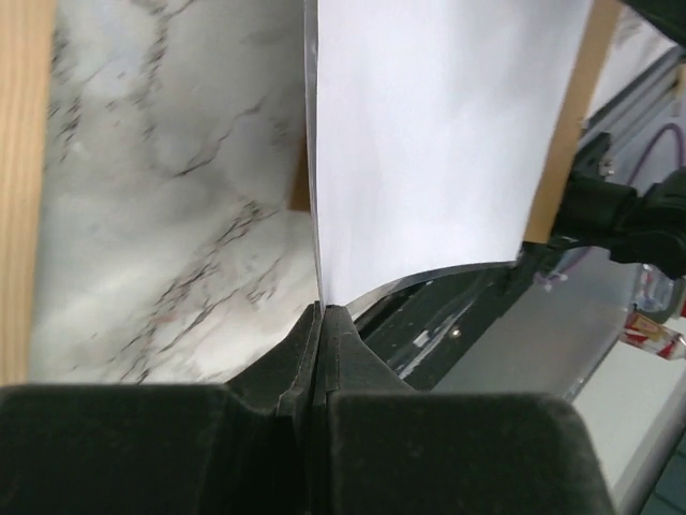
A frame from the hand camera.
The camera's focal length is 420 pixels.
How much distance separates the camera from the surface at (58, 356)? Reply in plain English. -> The surface at (58, 356) appears at a camera distance of 17.5 centimeters.
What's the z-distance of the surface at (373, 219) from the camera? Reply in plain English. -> The distance from the camera to the surface at (373, 219) is 25.1 centimeters.
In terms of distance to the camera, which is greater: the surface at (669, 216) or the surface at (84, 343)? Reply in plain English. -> Checking the surface at (669, 216) against the surface at (84, 343), the farther from the camera turns out to be the surface at (669, 216).
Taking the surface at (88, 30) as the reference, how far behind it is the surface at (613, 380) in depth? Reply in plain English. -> Relative to the surface at (88, 30), the surface at (613, 380) is further back by 206.0 centimeters.
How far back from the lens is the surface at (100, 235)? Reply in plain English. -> The surface at (100, 235) has a depth from the camera of 16.8 centimeters.
